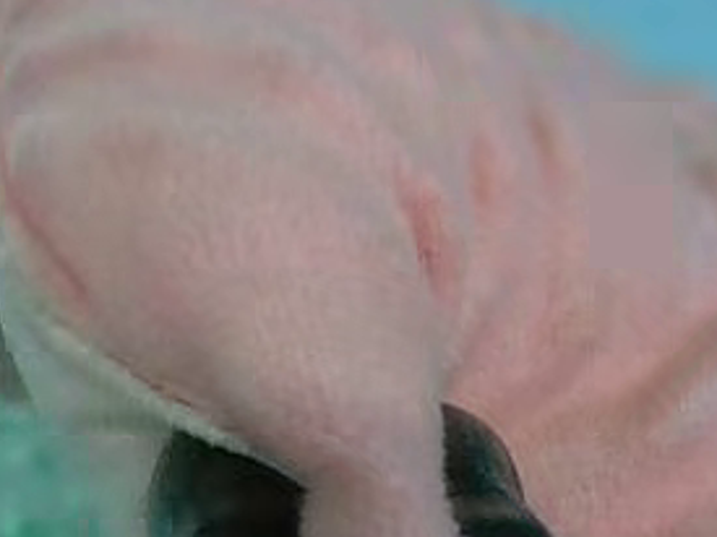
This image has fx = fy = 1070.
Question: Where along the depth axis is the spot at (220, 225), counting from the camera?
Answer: Roughly 7.8 centimetres

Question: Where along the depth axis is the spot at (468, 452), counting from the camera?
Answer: Roughly 7.7 centimetres

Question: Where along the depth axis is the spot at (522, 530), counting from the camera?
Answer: Roughly 6.9 centimetres

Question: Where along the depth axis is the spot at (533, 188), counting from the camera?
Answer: Roughly 13.4 centimetres

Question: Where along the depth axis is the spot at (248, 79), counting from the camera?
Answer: Roughly 10.5 centimetres

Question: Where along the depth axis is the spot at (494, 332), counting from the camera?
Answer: Roughly 11.8 centimetres

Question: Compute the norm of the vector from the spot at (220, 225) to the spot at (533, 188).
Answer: Roughly 6.5 centimetres

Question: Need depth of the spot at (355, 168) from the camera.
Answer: Roughly 9.5 centimetres

